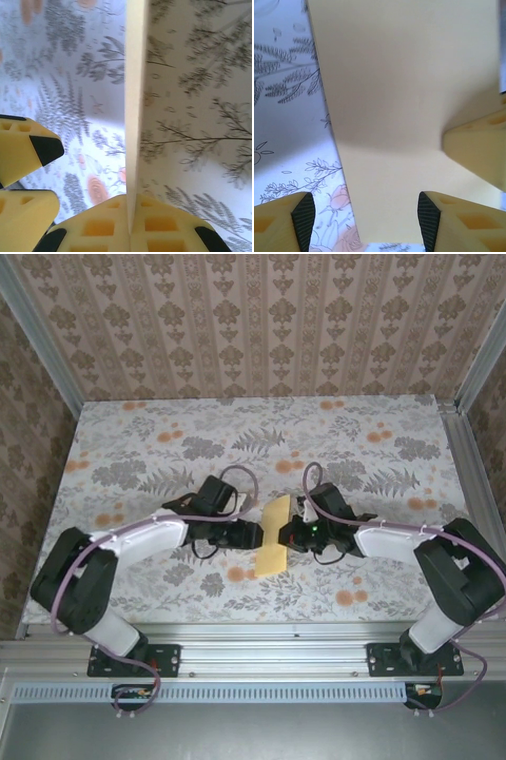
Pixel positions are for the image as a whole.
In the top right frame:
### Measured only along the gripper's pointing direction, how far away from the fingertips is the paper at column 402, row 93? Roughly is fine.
5 centimeters

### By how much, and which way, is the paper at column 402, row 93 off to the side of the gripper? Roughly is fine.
2 centimeters to the right

